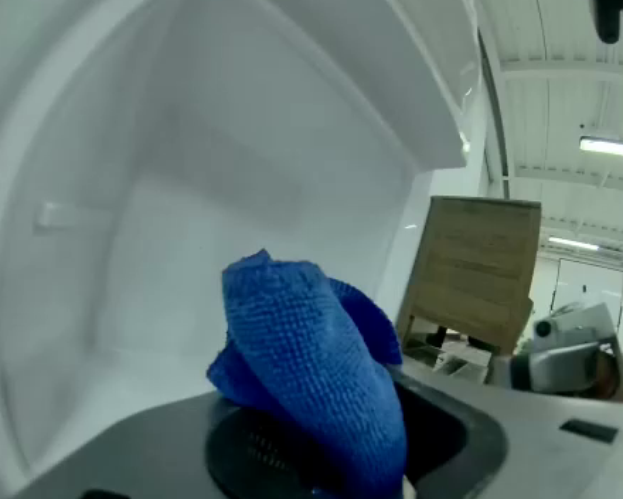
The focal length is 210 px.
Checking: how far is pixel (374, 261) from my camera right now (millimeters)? About 190mm from the camera.
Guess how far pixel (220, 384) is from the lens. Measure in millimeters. Pixel (220, 384) sits about 66mm away.
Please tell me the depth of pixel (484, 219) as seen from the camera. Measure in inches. Roughly 27.1in from the viewpoint.
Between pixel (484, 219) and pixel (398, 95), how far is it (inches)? Somewhere around 32.9in.
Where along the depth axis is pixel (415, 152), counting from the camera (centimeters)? It's roughly 18.4cm from the lens.
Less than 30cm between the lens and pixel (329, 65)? Yes
